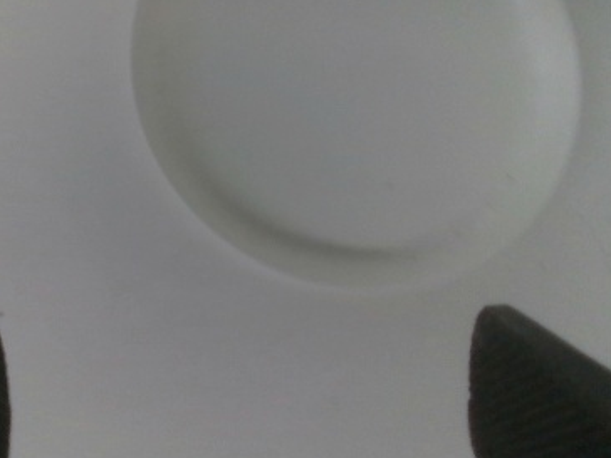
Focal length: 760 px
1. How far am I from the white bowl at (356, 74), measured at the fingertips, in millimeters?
~233 millimeters
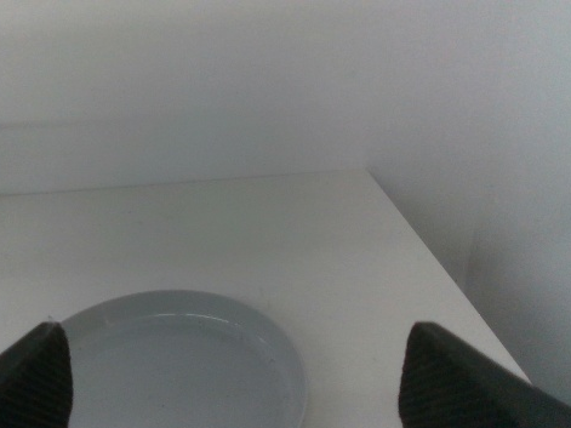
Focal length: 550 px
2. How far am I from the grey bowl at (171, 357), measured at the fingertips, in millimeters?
~268 millimeters
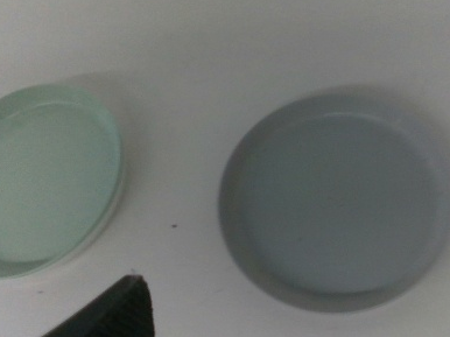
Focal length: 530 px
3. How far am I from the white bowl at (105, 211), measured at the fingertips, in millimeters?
~364 millimeters
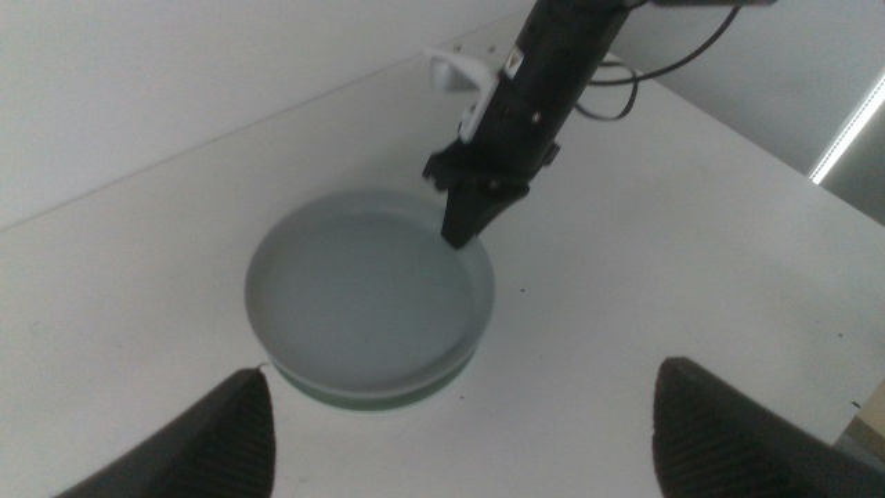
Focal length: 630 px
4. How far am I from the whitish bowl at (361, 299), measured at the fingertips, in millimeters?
~399 millimeters
